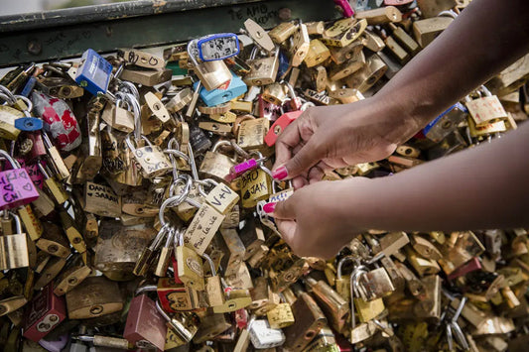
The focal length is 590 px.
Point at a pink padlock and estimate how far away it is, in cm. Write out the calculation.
Location: (58, 120)
Opposite edges: (34, 90), (76, 147)
Span in pixels = √((76 − 34)² + (147 − 90)²) = 71 px
Real span ≈ 6.9 cm
Depth = focal length × real span ÷ span in pixels = 590 × 6.9 ÷ 71 = 57.3 cm
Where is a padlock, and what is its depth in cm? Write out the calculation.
Location: (120, 248)
Opposite edges: (102, 272), (140, 224)
Span in pixels = √((140 − 102)² + (272 − 224)²) = 61 px
Real span ≈ 6.2 cm
Depth = focal length × real span ÷ span in pixels = 590 × 6.2 ÷ 61 = 60.0 cm
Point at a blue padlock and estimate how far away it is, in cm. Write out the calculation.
Location: (223, 93)
Opposite edges: (201, 98), (246, 85)
Span in pixels = √((246 − 201)² + (98 − 85)²) = 47 px
Real span ≈ 5.0 cm
Depth = focal length × real span ÷ span in pixels = 590 × 5.0 ÷ 47 = 62.8 cm
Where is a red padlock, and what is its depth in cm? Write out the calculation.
Location: (44, 313)
Opposite edges: (30, 339), (52, 284)
Span in pixels = √((52 − 30)² + (339 − 284)²) = 59 px
Real span ≈ 5.9 cm
Depth = focal length × real span ÷ span in pixels = 590 × 5.9 ÷ 59 = 59.0 cm
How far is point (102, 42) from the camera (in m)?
0.635
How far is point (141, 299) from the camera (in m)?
0.594
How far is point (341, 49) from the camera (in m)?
0.690
